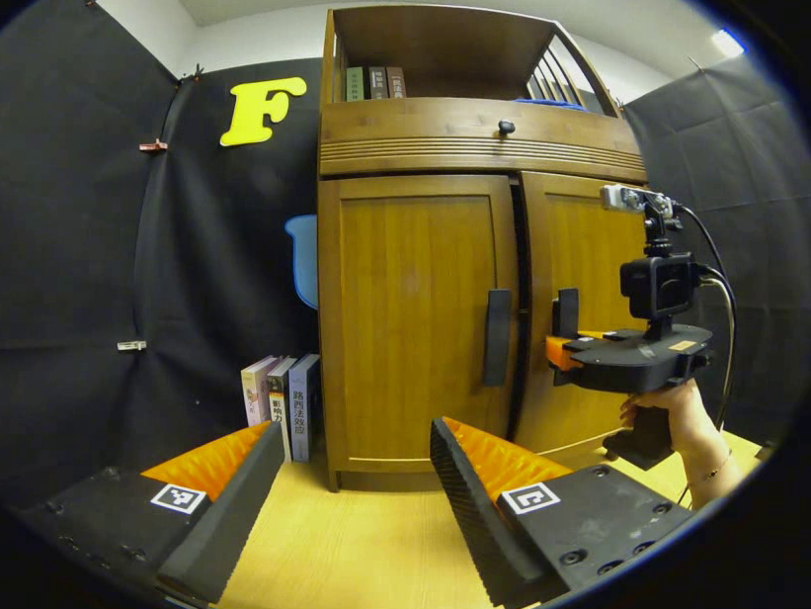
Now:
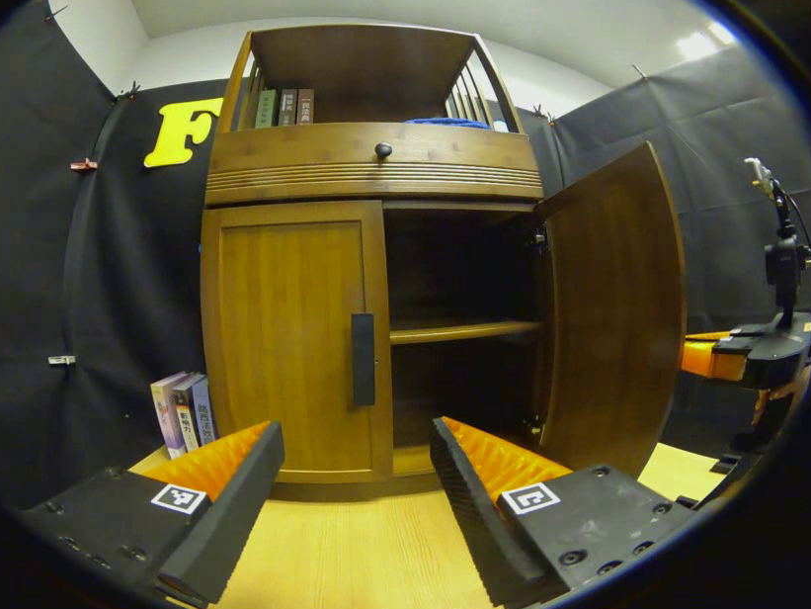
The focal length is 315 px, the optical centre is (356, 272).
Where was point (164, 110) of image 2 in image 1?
[236, 90]
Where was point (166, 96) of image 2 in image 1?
[235, 77]
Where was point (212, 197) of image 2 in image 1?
[328, 167]
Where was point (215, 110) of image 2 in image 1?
[293, 89]
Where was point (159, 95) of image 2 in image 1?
[227, 76]
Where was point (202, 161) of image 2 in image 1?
[288, 137]
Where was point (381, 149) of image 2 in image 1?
[503, 125]
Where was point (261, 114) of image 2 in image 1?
[351, 90]
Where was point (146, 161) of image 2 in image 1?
[222, 140]
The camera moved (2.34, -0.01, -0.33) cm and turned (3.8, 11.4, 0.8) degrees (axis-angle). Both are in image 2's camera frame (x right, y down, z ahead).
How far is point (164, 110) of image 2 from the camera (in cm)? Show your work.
In image 1: (236, 90)
Lens distortion: too large to triangulate
Depth by eye ≈ 23.0 cm
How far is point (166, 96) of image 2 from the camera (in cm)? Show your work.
In image 1: (235, 77)
Lens distortion: too large to triangulate
Depth by eye ≈ 23.2 cm
